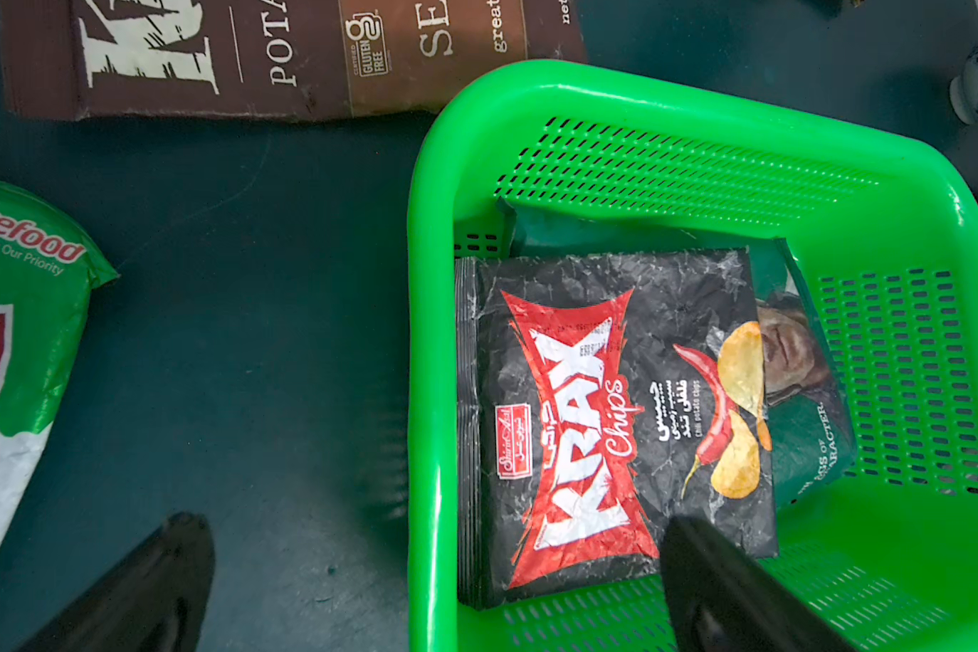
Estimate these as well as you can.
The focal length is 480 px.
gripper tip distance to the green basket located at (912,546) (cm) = 36.8
